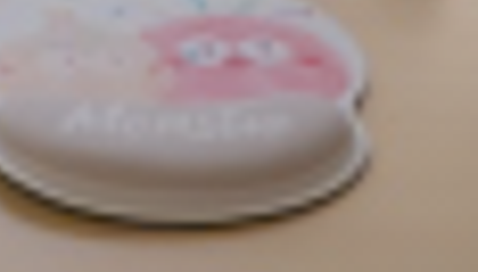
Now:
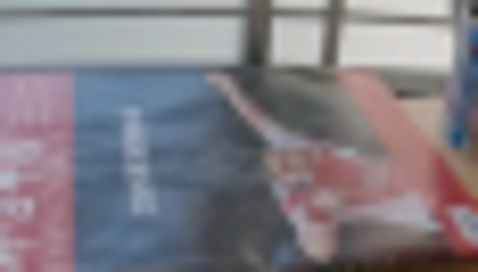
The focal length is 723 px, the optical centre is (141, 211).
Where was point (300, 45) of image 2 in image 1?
out of view
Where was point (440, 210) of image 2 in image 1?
out of view
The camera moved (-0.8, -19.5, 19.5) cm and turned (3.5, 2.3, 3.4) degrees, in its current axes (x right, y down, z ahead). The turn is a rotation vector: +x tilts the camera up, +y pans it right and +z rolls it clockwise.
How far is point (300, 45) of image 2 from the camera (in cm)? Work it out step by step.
In image 1: out of view, so can't triangulate
Depth ≈ 187.2 cm
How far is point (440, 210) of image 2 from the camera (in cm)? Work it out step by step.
In image 1: out of view, so can't triangulate
Depth ≈ 36.2 cm
